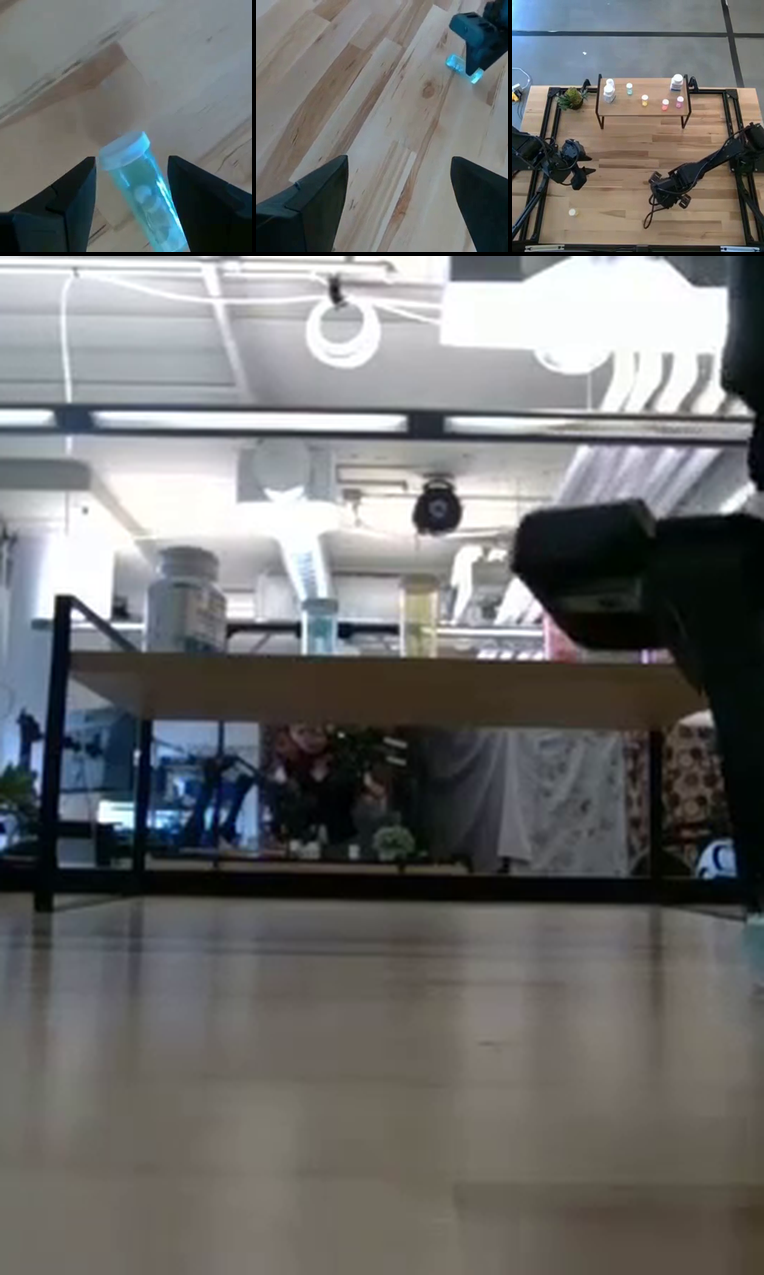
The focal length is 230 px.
Operator: In the wrist camera's image, what's the vertical gap between the blue bottle at (139, 189) and the gripper's pointing direction, in cm?
Robot: 1.9 cm down
Operator: Measured only along the gripper's pointing direction, how far away from the fingertips is the blue bottle at (139, 189), in cm?
Robot: 0.6 cm
Operator: Which way, and how far, should the hand shift sideways to be centered on the blue bottle at (139, 189), in cm?
Robot: 0.3 cm to the right
